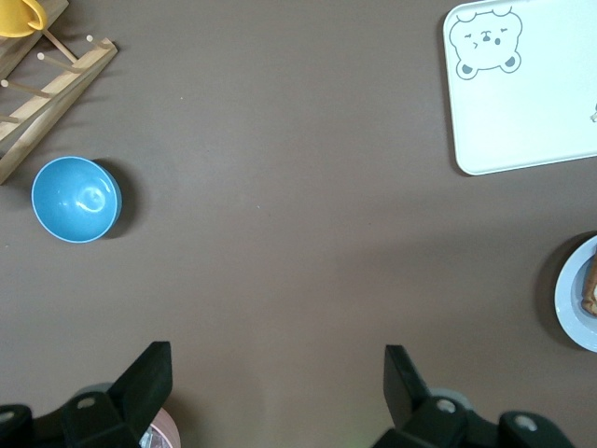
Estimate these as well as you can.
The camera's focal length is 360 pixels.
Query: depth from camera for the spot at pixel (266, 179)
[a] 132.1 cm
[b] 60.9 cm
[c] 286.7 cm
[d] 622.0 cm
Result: b
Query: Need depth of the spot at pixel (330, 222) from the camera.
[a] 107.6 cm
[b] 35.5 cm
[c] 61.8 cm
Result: c
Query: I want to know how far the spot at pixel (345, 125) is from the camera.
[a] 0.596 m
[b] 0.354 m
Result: a
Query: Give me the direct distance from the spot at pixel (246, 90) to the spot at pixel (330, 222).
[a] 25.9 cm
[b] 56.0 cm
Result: a
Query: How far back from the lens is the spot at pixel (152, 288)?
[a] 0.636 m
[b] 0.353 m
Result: a
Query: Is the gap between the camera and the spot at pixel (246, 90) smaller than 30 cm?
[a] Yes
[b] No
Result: b
